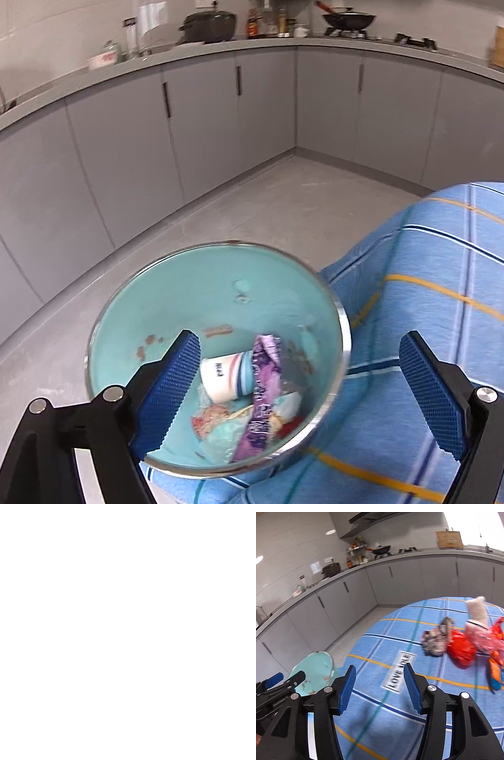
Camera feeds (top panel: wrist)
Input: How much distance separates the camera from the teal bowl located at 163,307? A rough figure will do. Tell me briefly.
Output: I'd say 12 in.
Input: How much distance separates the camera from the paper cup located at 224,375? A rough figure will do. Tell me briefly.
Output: I'd say 14 in.
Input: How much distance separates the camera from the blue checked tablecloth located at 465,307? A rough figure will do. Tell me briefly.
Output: I'd say 7 in.
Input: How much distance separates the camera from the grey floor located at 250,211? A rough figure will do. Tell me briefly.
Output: I'd say 56 in.
